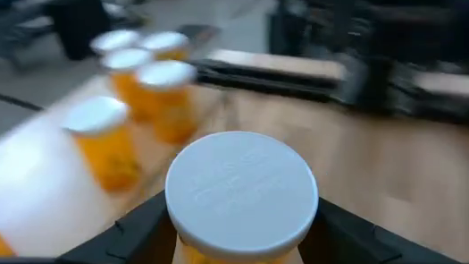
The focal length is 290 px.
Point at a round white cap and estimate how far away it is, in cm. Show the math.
Location: (163, 76)
Endpoints: (136, 80), (195, 70)
Span in the image = sqrt((195 - 136)^2 + (80 - 70)^2) = 60 px
Real span: about 5.3 cm
Depth = focal length * real span / span in the image = 290 * 5.3 / 60 = 25.6 cm
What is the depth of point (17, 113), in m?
2.243
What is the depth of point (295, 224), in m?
0.078
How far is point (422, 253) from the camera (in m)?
0.061
